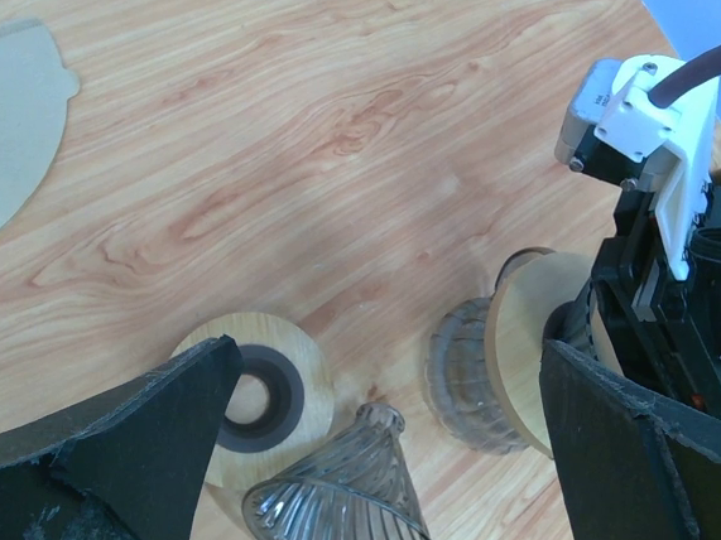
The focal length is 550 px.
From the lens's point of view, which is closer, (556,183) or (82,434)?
(82,434)

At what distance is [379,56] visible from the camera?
434 mm

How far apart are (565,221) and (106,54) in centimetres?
36.6

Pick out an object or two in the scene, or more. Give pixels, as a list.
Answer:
- wooden ring (251, 387)
- clear glass cone (347, 515)

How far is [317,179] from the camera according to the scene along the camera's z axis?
1.274 feet

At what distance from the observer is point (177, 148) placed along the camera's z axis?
35.9cm

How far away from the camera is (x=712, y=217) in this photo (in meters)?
0.216

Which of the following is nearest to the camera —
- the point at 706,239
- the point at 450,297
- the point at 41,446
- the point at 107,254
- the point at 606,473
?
the point at 41,446

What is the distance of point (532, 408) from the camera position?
278mm

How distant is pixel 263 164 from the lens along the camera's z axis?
1.236 feet

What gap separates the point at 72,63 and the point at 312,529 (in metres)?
0.311

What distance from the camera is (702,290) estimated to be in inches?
7.92

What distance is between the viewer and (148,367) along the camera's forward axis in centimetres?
32.0

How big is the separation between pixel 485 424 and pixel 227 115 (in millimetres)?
265

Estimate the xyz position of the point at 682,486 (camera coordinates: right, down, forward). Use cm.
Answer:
(4.7, 3.1, 7.5)

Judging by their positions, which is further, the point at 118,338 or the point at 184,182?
the point at 184,182

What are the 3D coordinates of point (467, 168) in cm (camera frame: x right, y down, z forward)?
(8.7, -8.2, 43.8)

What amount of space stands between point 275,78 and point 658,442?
0.370 meters
